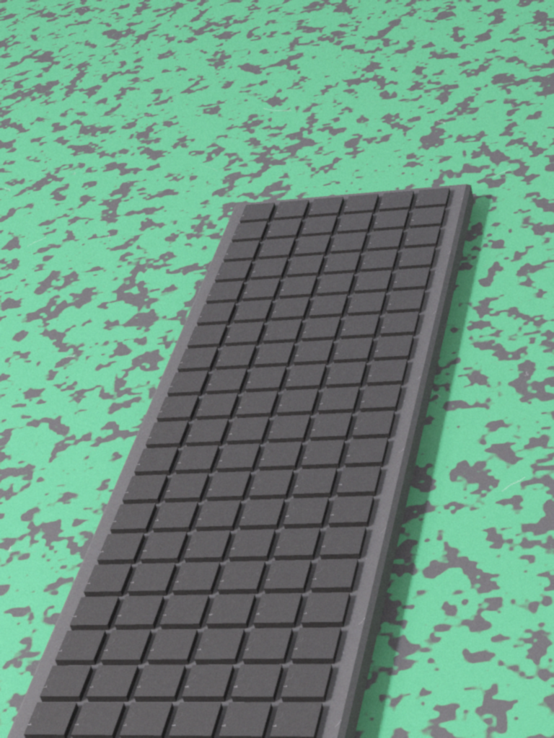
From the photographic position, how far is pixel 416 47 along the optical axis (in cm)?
109.0

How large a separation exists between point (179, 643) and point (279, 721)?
0.202ft

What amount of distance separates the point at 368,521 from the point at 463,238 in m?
0.229

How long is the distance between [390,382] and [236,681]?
0.607 ft

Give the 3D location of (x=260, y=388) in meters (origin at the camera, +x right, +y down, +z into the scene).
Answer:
(-0.008, 0.009, 0.791)

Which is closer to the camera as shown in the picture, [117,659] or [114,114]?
[117,659]

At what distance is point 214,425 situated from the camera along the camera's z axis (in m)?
0.775

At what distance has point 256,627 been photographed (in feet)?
2.181

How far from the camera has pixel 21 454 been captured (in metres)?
0.819

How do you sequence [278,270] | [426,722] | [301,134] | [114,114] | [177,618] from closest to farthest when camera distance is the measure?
[426,722] → [177,618] → [278,270] → [301,134] → [114,114]

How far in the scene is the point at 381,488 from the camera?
2.354ft

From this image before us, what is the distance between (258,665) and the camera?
64.4 cm

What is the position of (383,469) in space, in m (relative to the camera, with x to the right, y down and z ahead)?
(0.044, 0.042, 0.728)

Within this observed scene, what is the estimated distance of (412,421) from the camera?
752 mm

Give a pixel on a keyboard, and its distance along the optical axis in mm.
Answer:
(264, 483), 733 mm

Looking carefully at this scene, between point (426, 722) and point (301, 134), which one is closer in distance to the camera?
point (426, 722)

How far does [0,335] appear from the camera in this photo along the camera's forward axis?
2.995 feet

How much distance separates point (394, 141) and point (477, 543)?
14.08 inches
